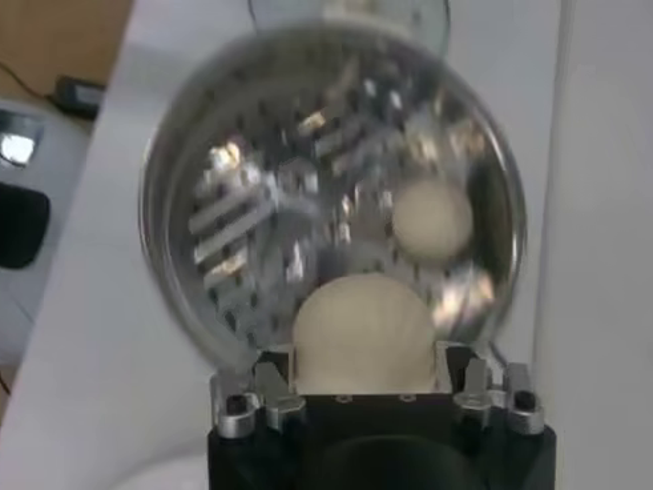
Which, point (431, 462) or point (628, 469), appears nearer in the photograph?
point (431, 462)

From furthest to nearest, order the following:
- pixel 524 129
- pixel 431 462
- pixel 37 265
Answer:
pixel 37 265
pixel 524 129
pixel 431 462

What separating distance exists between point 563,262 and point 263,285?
403 millimetres

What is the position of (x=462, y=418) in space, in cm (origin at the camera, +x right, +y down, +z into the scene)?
(4.7, 6.0, 14.9)

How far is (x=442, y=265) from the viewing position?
1.226ft

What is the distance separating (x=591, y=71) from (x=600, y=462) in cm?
50.6

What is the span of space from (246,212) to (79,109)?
104.2cm

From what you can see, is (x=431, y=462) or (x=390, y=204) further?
(x=390, y=204)

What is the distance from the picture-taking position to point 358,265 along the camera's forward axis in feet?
1.279

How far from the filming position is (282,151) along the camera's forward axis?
0.401m

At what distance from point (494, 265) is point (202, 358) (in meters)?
0.326

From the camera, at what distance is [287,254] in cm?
38.7

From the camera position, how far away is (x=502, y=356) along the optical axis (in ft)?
1.759

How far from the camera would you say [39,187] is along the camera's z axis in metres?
0.985

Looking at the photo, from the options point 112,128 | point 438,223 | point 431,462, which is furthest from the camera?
point 112,128

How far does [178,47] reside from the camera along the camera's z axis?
556 mm

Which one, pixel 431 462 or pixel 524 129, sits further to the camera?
pixel 524 129

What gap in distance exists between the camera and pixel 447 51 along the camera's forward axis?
60.5cm

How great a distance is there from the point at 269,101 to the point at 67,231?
0.279m

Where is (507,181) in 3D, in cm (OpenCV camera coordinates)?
(14.3, -5.0, 34.3)

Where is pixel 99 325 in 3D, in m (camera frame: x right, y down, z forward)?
(-0.244, 0.087, 0.482)

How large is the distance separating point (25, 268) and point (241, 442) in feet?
3.279

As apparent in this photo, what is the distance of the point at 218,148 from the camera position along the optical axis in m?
0.388
